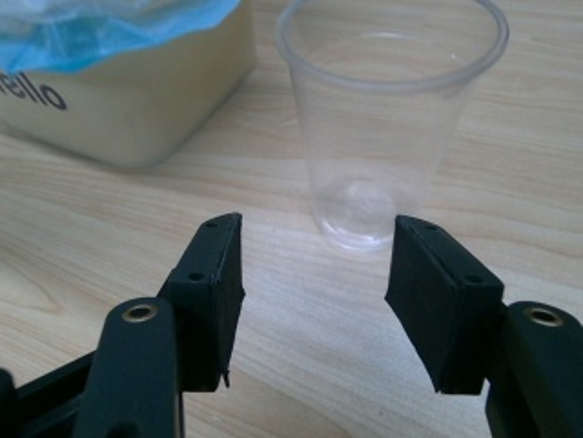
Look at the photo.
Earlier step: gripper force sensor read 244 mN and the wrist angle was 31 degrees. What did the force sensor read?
244 mN

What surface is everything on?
A light wood-grain surface

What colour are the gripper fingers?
Black

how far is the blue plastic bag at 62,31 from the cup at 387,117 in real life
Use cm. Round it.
About 11 centimetres.

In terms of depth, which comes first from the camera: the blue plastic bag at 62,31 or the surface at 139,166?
The blue plastic bag at 62,31.

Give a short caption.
Robot gripper facing a clear plastic cup

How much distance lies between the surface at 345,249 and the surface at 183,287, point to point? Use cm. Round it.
About 12 centimetres.

